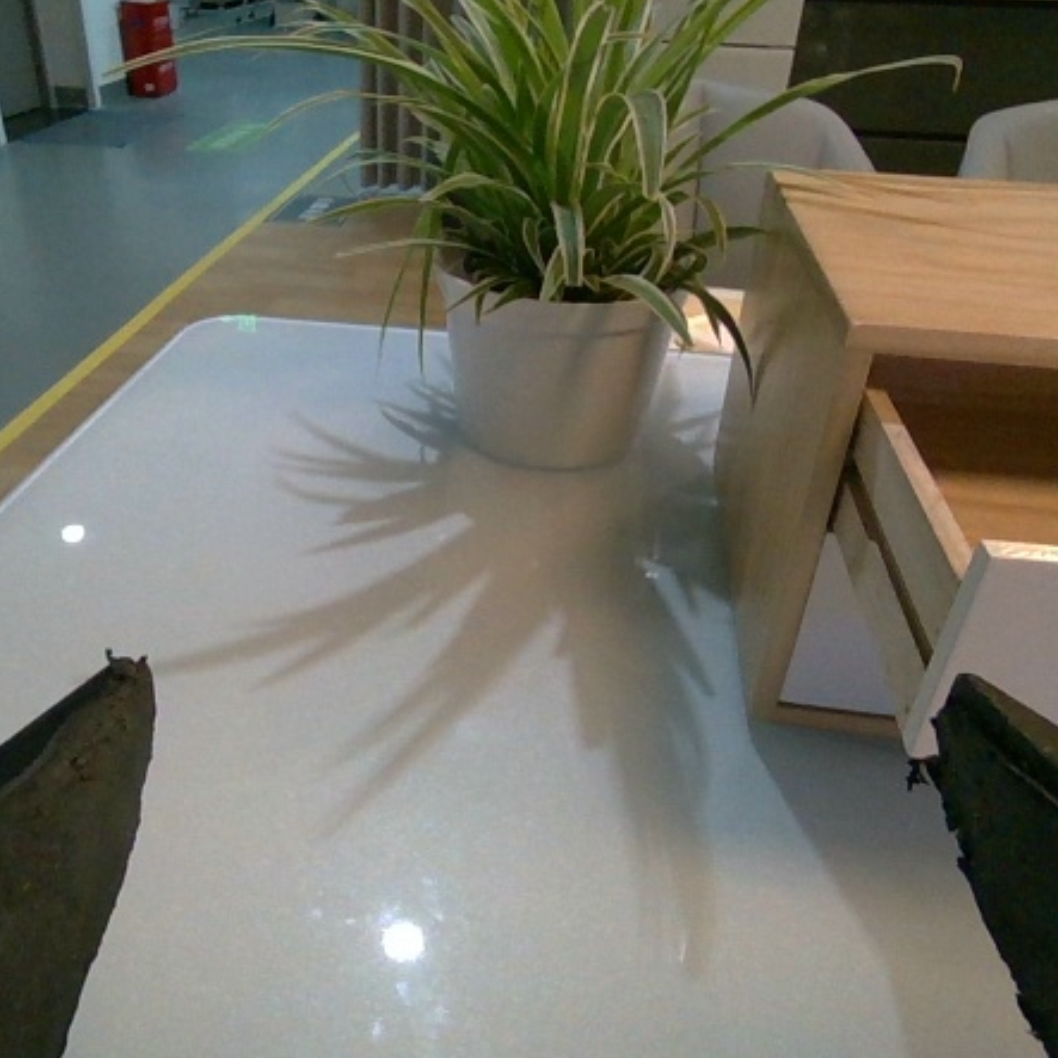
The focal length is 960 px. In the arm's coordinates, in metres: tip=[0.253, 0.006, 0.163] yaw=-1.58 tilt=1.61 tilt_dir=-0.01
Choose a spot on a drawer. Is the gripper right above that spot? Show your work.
Drawer: pixel (1028, 509)
Spot straight below the gripper: below the picture
Error right in the picture ~ 0.232 m
Error up in the picture ~ 0.261 m
Picture right, in the arm's axes = (cos(yaw), sin(yaw)) = (cos(-1.58), sin(-1.58)) = (-0.009, -1.000)
Picture up, in the arm's axes = (-sin(yaw), cos(yaw)) = (1.000, -0.009)
Move = error right * picture right + error up * picture up = 0.232 * (-0.009, -1.000) + 0.261 * (1.000, -0.009) = (0.259, -0.234) m
Goal = tip + move = (0.253, 0.006) + (0.259, -0.234) = (0.512, -0.228) m
Distance to move = sqrt(0.259**2 + (-0.234)**2) = 0.349 m
Lined up (within 0.02 m)? 0.349 >= 0.02, so no
